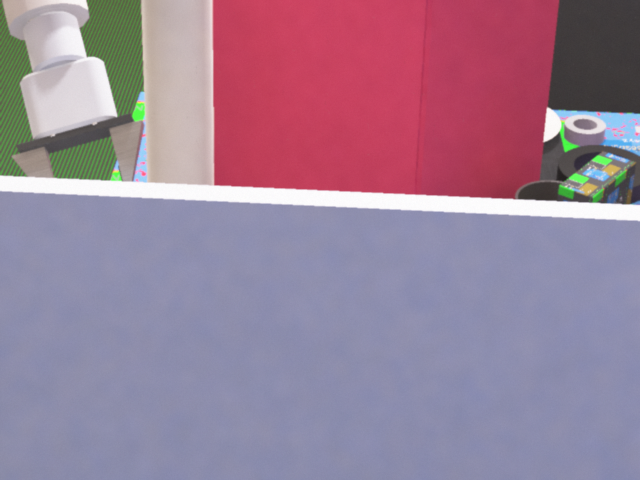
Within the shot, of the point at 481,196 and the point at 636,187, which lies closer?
the point at 481,196

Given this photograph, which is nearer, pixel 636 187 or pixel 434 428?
pixel 434 428

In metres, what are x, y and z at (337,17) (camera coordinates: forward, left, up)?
(1.613, -0.018, 0.229)

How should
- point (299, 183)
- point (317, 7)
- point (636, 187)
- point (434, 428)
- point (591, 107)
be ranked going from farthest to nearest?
point (591, 107)
point (636, 187)
point (299, 183)
point (317, 7)
point (434, 428)

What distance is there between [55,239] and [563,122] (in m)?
1.14

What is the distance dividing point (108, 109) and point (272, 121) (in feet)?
1.72

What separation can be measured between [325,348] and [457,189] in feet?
2.00

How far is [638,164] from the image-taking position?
6.428ft

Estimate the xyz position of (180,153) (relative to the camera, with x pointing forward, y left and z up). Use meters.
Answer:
(1.506, 0.134, 0.083)

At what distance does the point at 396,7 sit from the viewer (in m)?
1.56

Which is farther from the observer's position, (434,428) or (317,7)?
(317,7)

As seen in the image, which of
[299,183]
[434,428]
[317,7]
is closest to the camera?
[434,428]

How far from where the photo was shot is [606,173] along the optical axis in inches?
64.02

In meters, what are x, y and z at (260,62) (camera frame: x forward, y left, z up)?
(1.710, 0.065, 0.193)

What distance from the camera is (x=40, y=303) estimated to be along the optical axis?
1.12 metres

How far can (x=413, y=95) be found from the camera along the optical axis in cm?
159.2

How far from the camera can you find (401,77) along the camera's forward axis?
5.224 feet

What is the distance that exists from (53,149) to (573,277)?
0.42m

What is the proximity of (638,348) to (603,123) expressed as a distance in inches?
38.84

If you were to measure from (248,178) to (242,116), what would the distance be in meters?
0.08

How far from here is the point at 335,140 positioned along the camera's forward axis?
5.534ft

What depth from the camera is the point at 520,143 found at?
1793 millimetres

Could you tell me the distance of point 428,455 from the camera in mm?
1178
